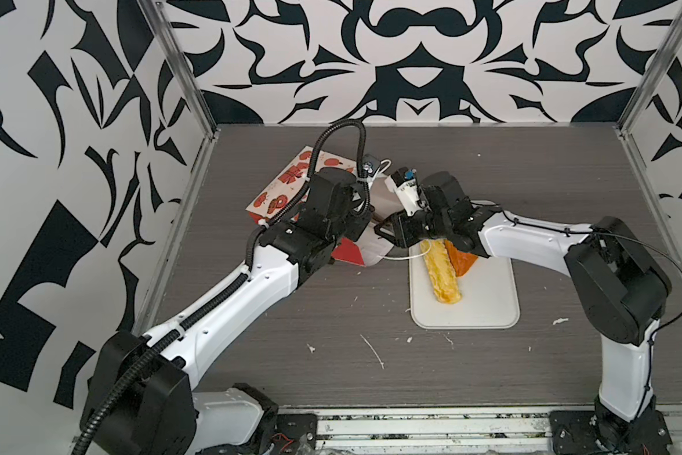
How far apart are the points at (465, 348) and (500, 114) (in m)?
0.664
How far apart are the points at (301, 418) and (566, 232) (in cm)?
55.5
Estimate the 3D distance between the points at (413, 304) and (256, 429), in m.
0.363
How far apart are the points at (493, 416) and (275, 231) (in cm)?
52.3
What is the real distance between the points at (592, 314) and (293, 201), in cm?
42.5
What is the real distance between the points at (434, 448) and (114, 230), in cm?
73.1
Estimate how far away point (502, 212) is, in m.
0.700
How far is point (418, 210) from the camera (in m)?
0.846
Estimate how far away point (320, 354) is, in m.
0.847
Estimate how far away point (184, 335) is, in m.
0.445
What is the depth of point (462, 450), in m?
0.742
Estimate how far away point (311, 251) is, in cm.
57.9
